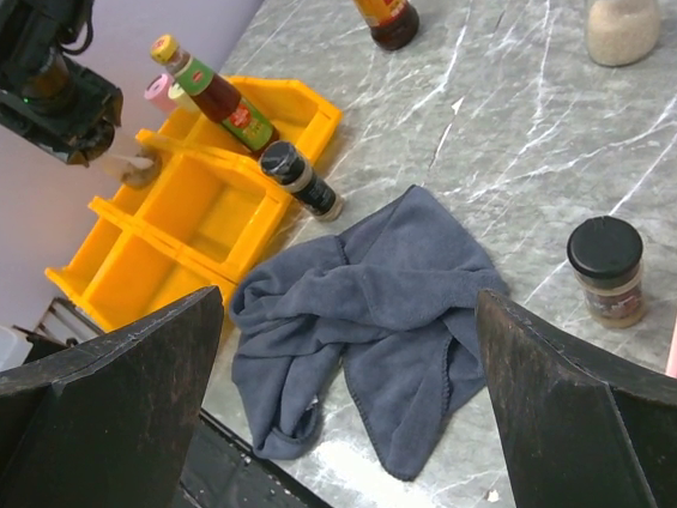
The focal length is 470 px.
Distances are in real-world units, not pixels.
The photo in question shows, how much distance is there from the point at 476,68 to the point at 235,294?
0.373m

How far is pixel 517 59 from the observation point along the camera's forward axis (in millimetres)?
497

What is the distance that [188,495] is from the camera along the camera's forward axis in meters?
0.481

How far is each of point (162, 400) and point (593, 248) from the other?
25.3 centimetres

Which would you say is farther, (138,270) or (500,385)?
(138,270)

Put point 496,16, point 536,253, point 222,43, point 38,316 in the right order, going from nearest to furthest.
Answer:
point 536,253 < point 496,16 < point 38,316 < point 222,43

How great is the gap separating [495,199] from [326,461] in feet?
0.937

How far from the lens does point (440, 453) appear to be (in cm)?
37.3

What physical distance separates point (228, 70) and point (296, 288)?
0.537 meters

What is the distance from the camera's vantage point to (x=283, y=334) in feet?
1.535

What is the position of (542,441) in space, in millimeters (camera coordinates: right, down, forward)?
(40, 37, 91)

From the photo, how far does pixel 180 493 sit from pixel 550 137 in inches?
19.92

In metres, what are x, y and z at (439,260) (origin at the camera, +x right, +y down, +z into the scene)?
(0.094, 0.006, 0.435)

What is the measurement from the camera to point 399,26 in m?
0.581

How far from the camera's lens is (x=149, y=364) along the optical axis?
104 mm

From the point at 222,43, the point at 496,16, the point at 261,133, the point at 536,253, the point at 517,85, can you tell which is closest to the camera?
the point at 536,253

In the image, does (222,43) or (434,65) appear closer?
(434,65)

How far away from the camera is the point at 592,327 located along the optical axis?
1.149 ft

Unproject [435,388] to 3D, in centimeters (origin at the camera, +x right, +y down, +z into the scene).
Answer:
(7.9, 10.9, 38.2)

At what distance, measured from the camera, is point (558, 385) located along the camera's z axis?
3.25 inches

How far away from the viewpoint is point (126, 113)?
79.8 cm

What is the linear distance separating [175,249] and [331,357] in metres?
0.225

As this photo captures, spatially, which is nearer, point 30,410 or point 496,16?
point 30,410
